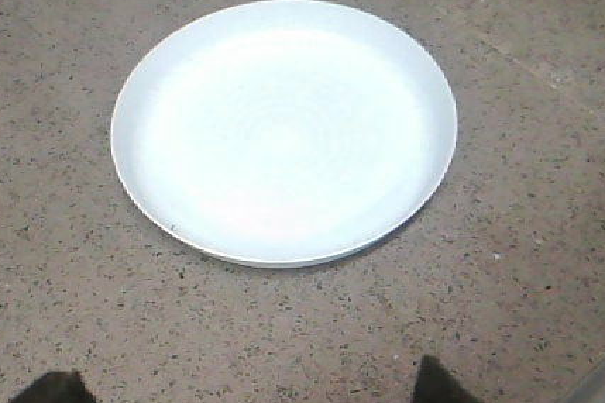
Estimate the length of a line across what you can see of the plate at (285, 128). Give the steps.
Real size ≈ 18.2 cm
Edges: (110, 133), (456, 133)
Size in pixels = 456 − 110 = 346 px
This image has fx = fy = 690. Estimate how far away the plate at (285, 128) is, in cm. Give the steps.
Depth = focal length × real size / size in pixels = 690 × 18.2 / 346 = 36.3 cm
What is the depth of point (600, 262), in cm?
33.3
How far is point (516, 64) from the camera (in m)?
0.40
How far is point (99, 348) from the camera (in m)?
0.33
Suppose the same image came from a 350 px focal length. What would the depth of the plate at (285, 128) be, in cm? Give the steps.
Depth = focal length × real size / size in pixels = 350 × 18.2 / 346 = 18.4 cm
